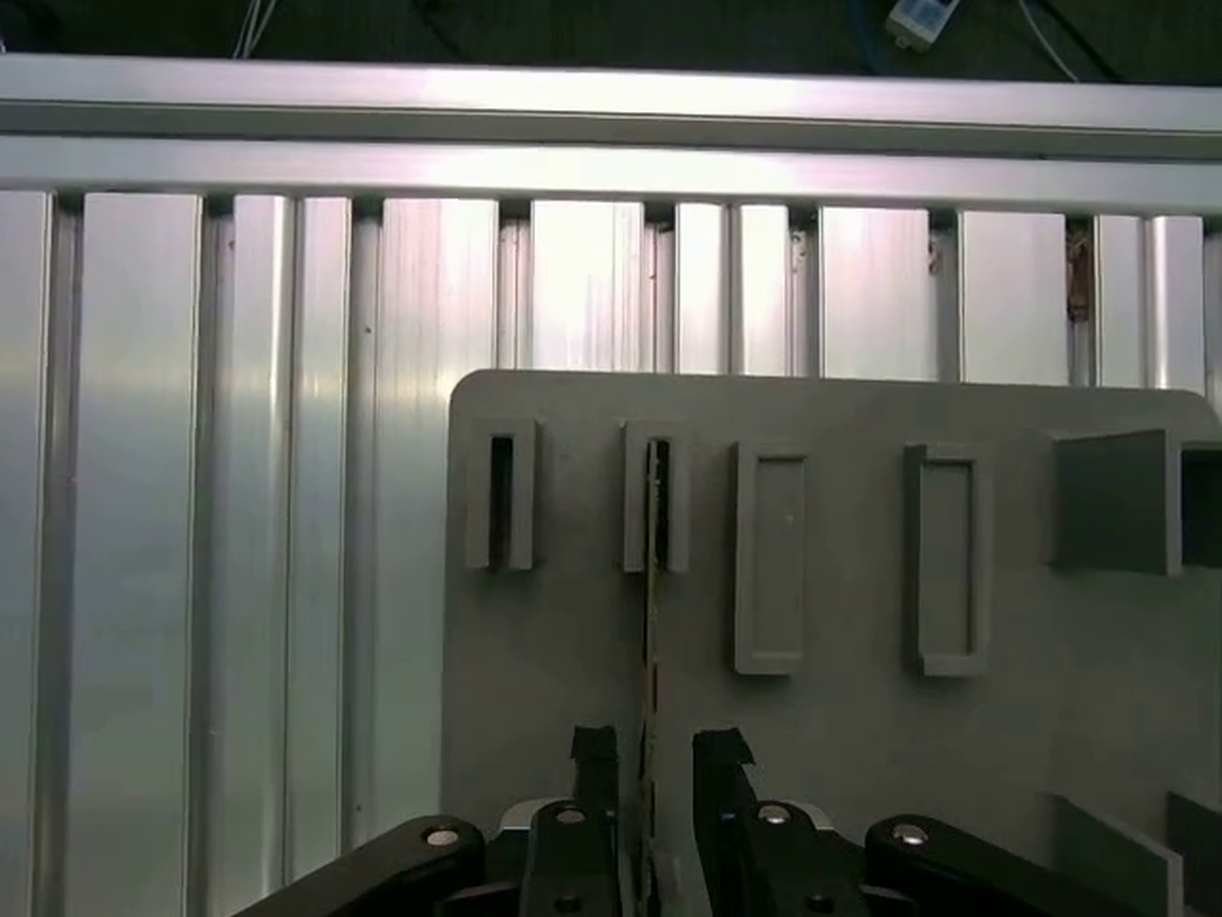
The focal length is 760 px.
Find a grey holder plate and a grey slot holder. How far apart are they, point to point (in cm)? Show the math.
Grey holder plate: at (867, 612), depth ≈ 19.6 cm
Grey slot holder: at (948, 478), depth ≈ 19.1 cm
Gap across the image ≈ 3.9 cm
Depth gap = 19.6 - 19.1 = 0.5 cm
Total distance = sqrt(gap across the image^2 + depth gap^2) = sqrt(3.9^2 + 0.5^2) = 3.9 cm
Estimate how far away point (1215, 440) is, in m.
0.16
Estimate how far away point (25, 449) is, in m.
0.20
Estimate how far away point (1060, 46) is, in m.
1.08
